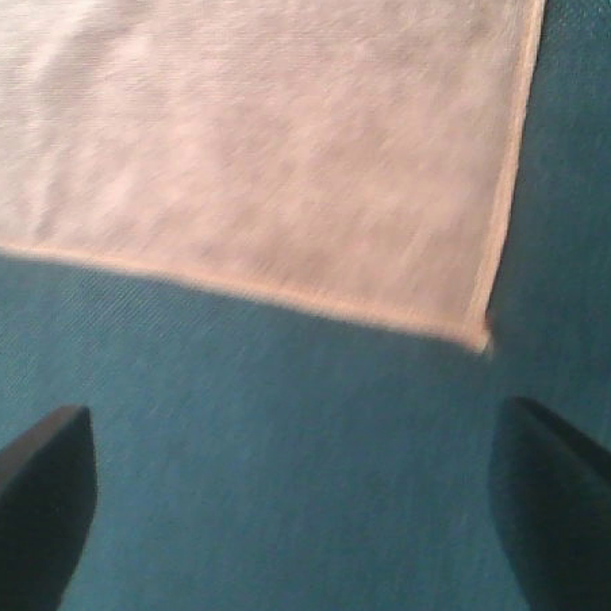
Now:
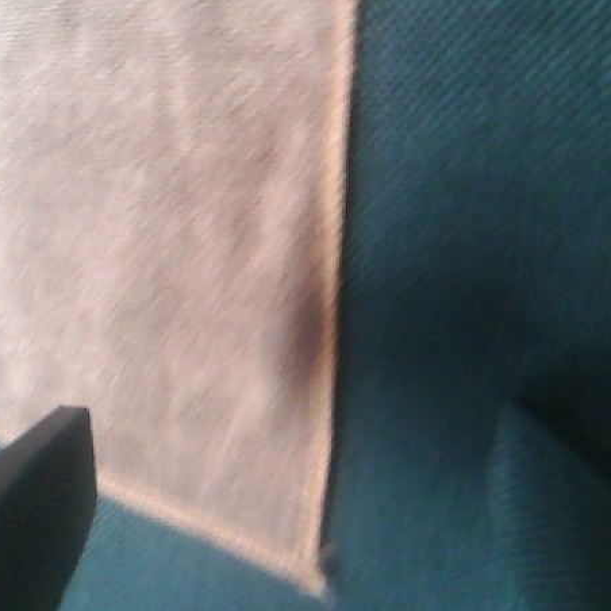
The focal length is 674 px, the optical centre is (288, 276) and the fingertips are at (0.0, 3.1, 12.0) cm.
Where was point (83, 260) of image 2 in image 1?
[294, 116]
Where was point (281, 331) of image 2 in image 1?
[474, 151]
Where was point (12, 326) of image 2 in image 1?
[208, 178]
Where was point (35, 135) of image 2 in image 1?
[263, 22]
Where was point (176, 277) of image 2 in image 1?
[384, 121]
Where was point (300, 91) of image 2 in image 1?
out of view
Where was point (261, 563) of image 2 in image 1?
[432, 334]
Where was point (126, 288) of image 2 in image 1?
[334, 134]
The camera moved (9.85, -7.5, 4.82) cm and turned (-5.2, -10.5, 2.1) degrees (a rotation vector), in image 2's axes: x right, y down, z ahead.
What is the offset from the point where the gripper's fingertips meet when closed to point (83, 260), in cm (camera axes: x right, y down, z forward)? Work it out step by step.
Match in image 1: (294, 116)
Lens distortion: small
Without the rotation = (294, 116) rotated by (5.2, 10.5, -2.1) degrees = (414, 44)
Parallax in x = 414 − 83 = 331 px
Pixels from centre = 414 − 288 = 126 px
Depth = (focal length × move right − pixels from centre × move ahead) ÷ parallax = (674 × 9.85 − 126 × 4.82) ÷ 331 = (6638.9 − 607.32) ÷ 331 = 6031.58 ÷ 331 = 18.2 cm
Right of the camera = (x − centre x) × depth ÷ focal length = (83 − 288) × 18.2 ÷ 674 = -5.5 cm
Down from the camera = (y − centre y) × depth ÷ focal length = (260 − 276) × 18.2 ÷ 674 = -0.4 cm
Offset = (right, down, depth) − fingertips = (-5.5, -0.4, 18.2) − (0.0, 3.1, 12.0) = (-5.5, -3.5, 6.2) cm
Between the fingers? no
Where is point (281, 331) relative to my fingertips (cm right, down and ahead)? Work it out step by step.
Match in image 1: (474, 151)
Lens distortion: small
Without the rotation = (474, 151) rotated by (5.2, 10.5, -2.1) degrees = (615, 65)
Parallax in x = 615 − 281 = 334 px
Pixels from centre = 615 − 288 = 327 px
Depth = (focal length × move right − pixels from centre × move ahead) ÷ parallax = (674 × 9.85 − 327 × 4.82) ÷ 334 = (6638.9 − 1576.14) ÷ 334 = 5062.76 ÷ 334 = 15.2 cm
Right of the camera = (x − centre x) × depth ÷ focal length = (281 − 288) × 15.2 ÷ 674 = -0.2 cm
Down from the camera = (y − centre y) × depth ÷ focal length = (331 − 276) × 15.2 ÷ 674 = 1.2 cm
Offset = (right, down, depth) − fingertips = (-0.2, 1.2, 15.2) − (0.0, 3.1, 12.0) = (-0.2, -1.9, 3.2) cm
Between the fingers? no
